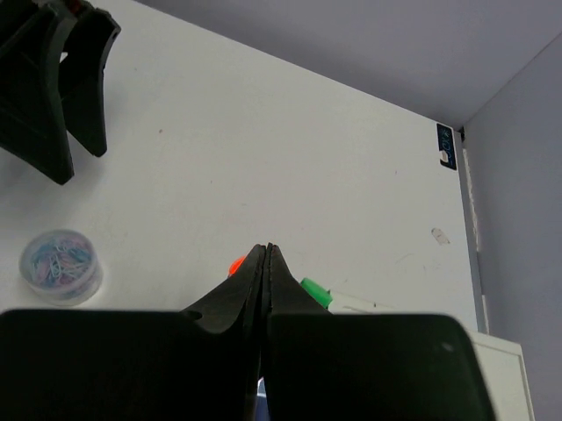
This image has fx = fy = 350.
Between point <420, 122> and point <504, 201>, the one closer to the camera is point <504, 201>.
Weighing point <275, 283> against point <289, 57> for camera distance, the nearer is point <275, 283>.
As the crow flies, point <420, 122> to point <275, 283> is 26 inches.
The camera sees point <20, 249> at a depth of 14 inches.
Measured in 3D, the distance from point <471, 259> to point <289, 57> is 19 inches.
